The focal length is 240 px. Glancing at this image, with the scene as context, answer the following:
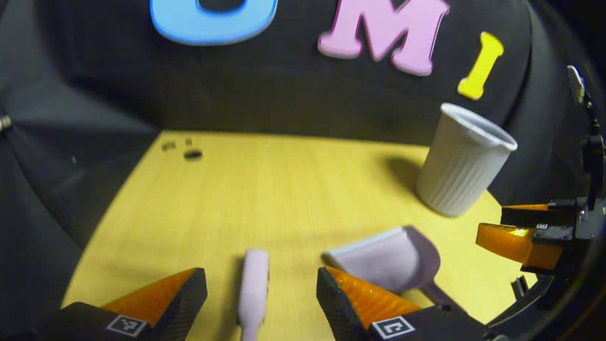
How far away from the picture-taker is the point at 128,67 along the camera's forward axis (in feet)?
1.36

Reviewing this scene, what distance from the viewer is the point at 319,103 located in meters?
0.60

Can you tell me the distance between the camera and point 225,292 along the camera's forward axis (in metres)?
0.29

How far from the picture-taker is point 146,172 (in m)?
0.50

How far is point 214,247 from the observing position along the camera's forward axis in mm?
359

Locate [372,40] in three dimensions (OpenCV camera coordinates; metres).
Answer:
(0.177, -0.333, 0.444)

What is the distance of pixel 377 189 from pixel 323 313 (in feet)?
1.18

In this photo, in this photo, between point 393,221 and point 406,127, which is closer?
point 393,221

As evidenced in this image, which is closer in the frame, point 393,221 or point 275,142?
point 393,221

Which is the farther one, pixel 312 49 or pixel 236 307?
pixel 312 49

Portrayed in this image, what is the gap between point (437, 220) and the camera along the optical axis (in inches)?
18.85

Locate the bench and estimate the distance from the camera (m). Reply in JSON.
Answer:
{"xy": [259, 194], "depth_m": 0.493}

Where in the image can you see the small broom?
[253,310]

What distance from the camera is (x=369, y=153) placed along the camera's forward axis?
703mm

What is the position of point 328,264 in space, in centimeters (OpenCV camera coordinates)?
(5.0, 18.0, 36.5)

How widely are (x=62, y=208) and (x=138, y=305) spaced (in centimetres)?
69.1

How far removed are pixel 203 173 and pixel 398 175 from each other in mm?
520

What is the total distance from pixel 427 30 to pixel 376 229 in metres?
0.53

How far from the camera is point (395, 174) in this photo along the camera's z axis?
620 millimetres
